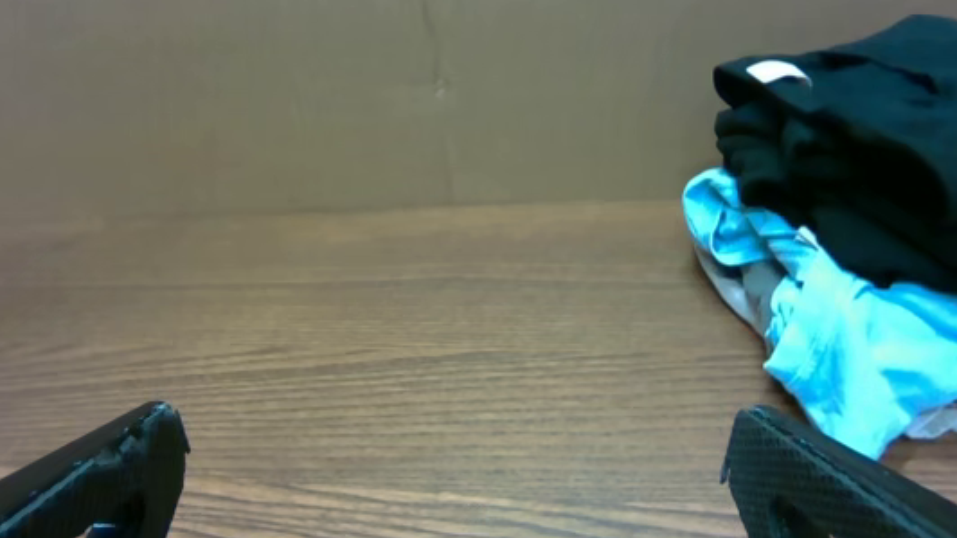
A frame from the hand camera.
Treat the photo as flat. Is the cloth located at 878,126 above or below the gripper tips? above
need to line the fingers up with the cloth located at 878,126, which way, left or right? right
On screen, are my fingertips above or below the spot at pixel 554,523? above
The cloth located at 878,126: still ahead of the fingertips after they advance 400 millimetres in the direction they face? no
